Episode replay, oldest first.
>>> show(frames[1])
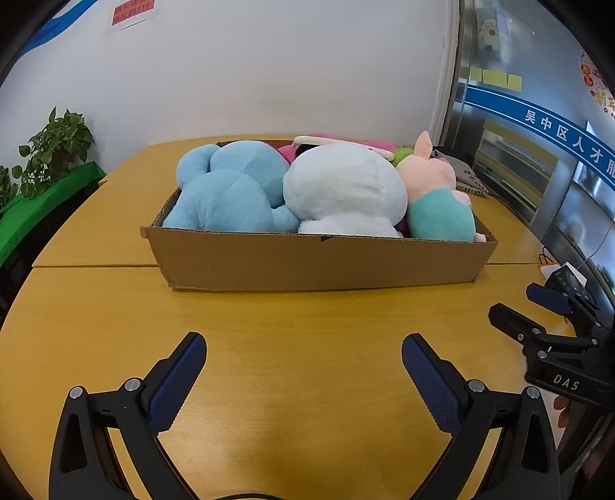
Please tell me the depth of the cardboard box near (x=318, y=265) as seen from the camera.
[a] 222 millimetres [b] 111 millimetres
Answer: [a] 222 millimetres
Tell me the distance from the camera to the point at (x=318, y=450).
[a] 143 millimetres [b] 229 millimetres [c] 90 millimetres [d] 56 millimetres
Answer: [a] 143 millimetres
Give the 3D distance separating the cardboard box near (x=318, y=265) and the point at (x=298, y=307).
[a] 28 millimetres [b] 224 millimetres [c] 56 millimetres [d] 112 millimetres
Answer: [c] 56 millimetres
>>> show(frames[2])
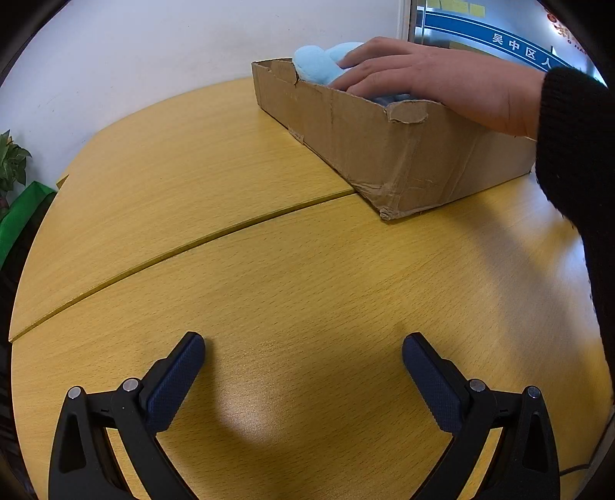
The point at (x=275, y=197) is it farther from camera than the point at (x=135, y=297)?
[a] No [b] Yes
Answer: [b] Yes
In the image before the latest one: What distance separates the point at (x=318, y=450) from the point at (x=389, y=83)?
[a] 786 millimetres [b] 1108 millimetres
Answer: [b] 1108 millimetres
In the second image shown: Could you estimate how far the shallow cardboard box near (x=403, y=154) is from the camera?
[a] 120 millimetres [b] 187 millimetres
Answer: [a] 120 millimetres
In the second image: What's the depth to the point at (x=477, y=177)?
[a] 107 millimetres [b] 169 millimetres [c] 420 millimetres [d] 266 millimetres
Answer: [b] 169 millimetres
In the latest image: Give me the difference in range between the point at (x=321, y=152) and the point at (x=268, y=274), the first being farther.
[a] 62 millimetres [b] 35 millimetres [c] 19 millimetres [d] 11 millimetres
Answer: [a] 62 millimetres
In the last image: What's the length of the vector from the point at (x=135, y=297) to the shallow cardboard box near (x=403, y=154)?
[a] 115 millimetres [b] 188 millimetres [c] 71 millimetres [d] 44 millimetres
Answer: [b] 188 millimetres
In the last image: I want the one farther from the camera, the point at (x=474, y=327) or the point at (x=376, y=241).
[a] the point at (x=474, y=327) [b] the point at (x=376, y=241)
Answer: [b] the point at (x=376, y=241)
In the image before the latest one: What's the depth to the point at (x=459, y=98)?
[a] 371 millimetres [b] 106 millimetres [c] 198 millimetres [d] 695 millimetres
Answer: [d] 695 millimetres
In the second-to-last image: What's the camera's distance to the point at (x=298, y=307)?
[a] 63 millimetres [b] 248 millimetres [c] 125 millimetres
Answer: [b] 248 millimetres
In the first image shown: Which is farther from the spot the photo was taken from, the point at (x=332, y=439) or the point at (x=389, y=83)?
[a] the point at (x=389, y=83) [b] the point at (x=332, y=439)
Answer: [a] the point at (x=389, y=83)
